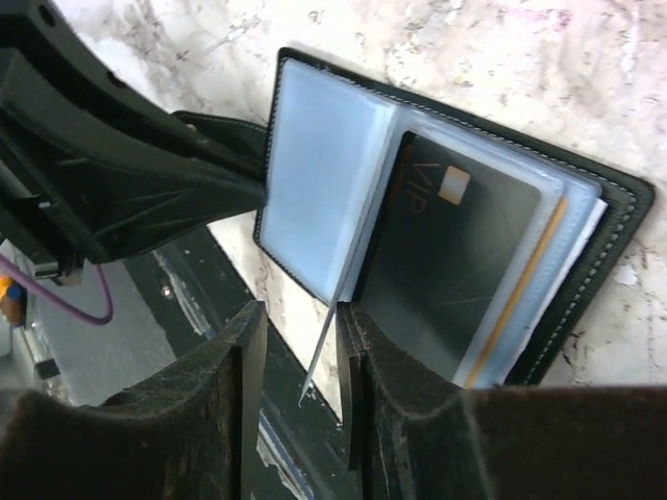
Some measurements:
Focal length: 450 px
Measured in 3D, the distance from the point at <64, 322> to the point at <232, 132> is 51.3 centimetres.
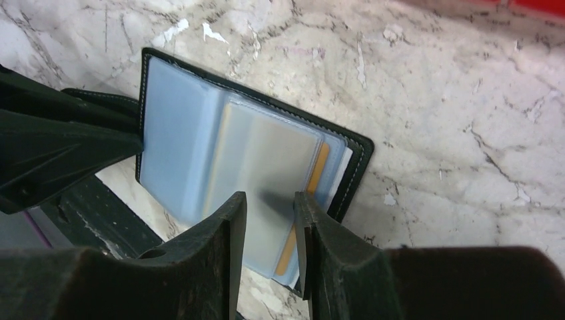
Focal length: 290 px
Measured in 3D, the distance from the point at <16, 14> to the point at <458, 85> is 35.9 centimetres.
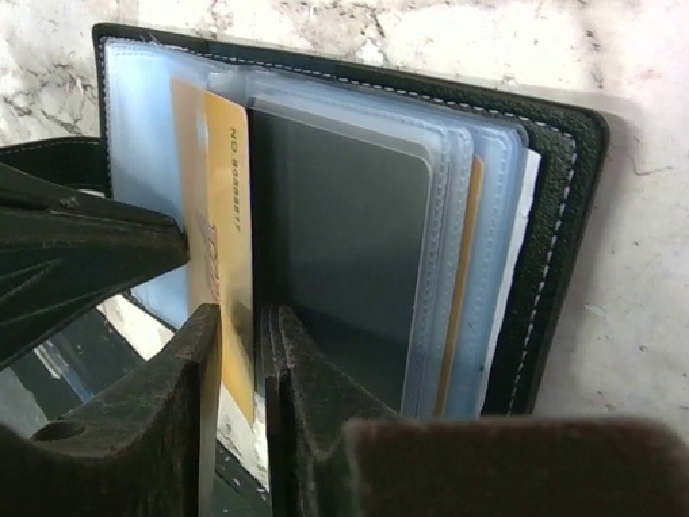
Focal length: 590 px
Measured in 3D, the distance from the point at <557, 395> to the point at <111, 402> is 8.6 centimetres.
